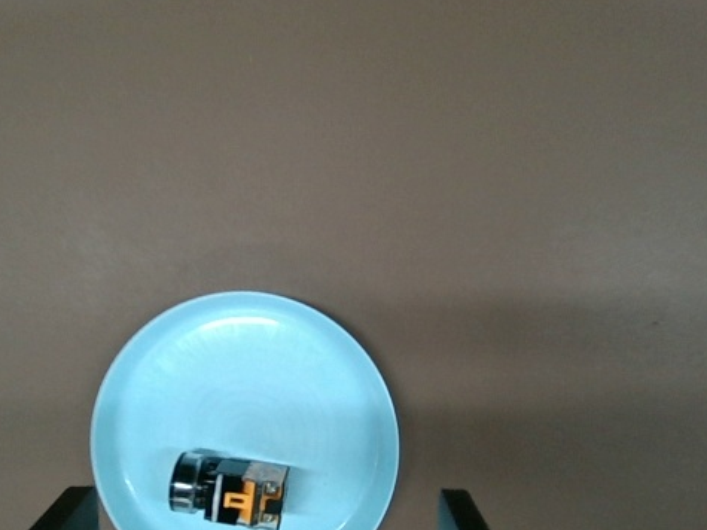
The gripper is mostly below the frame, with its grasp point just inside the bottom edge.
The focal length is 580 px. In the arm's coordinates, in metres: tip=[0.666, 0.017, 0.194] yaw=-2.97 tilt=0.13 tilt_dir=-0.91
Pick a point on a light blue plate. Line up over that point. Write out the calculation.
Light blue plate: at (241, 374)
Spot straight below the gripper: (307, 412)
Error right in the picture ≈ -0.041 m
Error up in the picture ≈ 0.023 m
Picture right, in the arm's axes = (cos(yaw), sin(yaw)) = (cos(-2.97), sin(-2.97)) = (-0.985, -0.171)
Picture up, in the arm's axes = (-sin(yaw), cos(yaw)) = (0.171, -0.985)
Move = error right * picture right + error up * picture up = -0.041 * (-0.985, -0.171) + 0.023 * (0.171, -0.985) = (0.044, -0.016) m
Target = tip + move = (0.666, 0.017) + (0.044, -0.016) = (0.710, 0.001) m
Distance to move = sqrt(0.044^2 + (-0.016)^2) = 0.047 m
Lined up already (within 0.02 m)? 0.047 >= 0.02, so no
